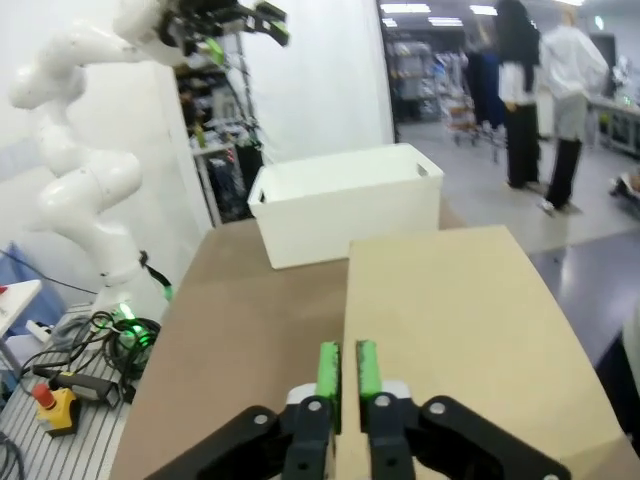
Prompt: Pixel x=82, y=255 nearer to the lens than the box at pixel x=450, y=320?
Response: No

Prompt: Could you estimate how far pixel x=166, y=50 is from the camera? Tell me briefly.
Response: About 0.51 m from the camera.

Prompt: How far from the camera would you say pixel x=342, y=57 is? Tell me briefly.
Response: I'd say 2.04 m.

Prompt: Depth of pixel x=471, y=79 from the viewer? Tell me briefly.
Response: I'd say 3.82 m.

Prompt: Check which of pixel x=49, y=331 and pixel x=517, y=170 is farther from the camera. Tell me briefly.
Response: Pixel x=517, y=170 is further away.

Prompt: Camera-to-pixel x=93, y=246 range? Tell me briefly.
Response: 0.66 m or so.

